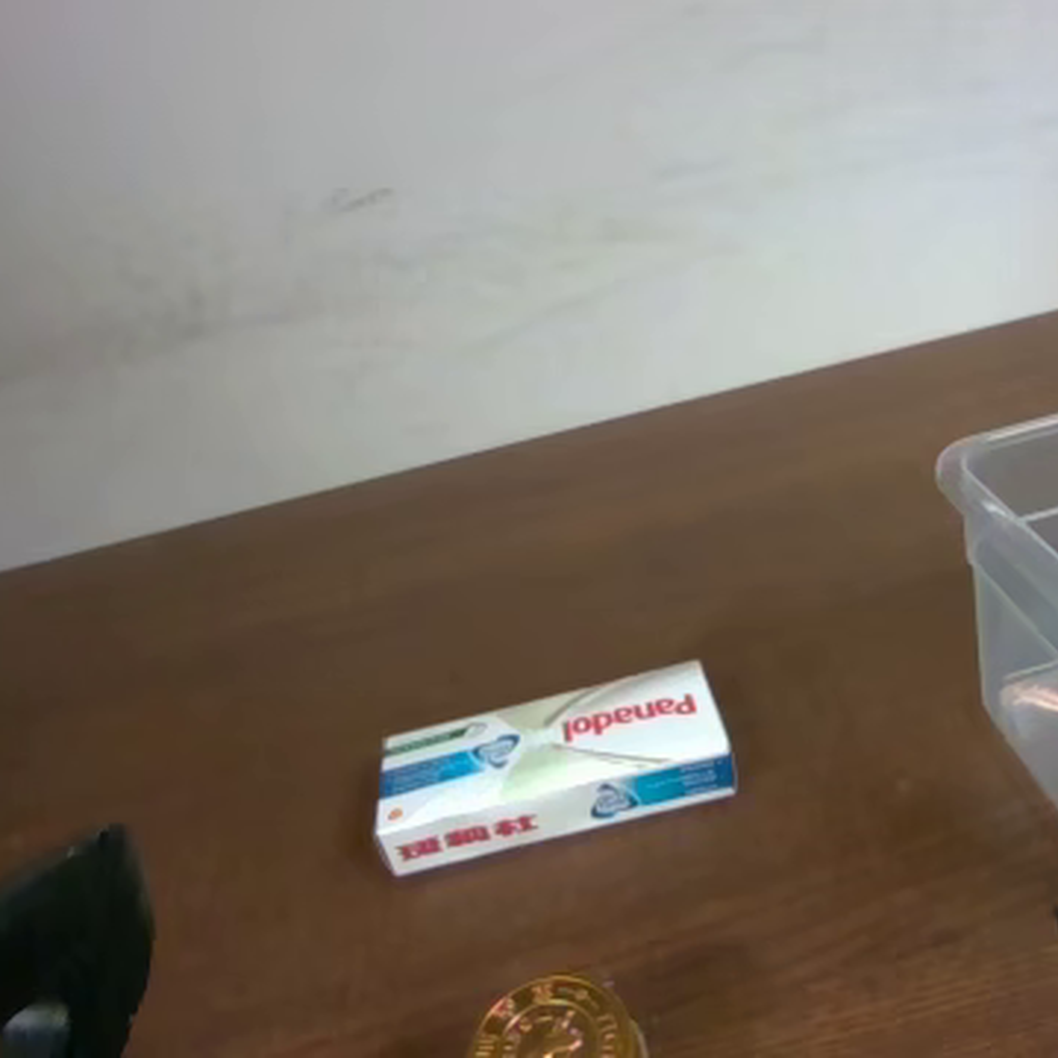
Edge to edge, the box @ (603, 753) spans 48 millimeters.
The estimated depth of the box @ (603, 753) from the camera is 326 millimeters.
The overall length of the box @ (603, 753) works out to 122 millimeters.
